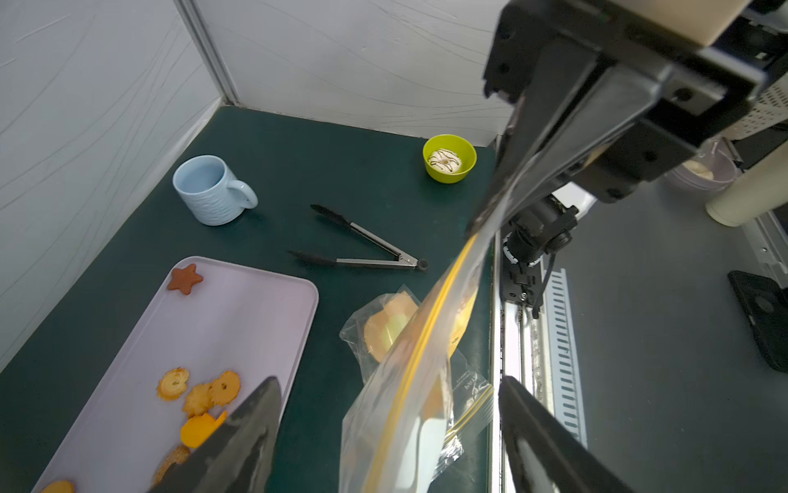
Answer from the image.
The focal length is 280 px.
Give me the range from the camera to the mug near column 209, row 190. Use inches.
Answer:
19 in
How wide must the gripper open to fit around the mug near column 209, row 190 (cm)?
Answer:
9 cm
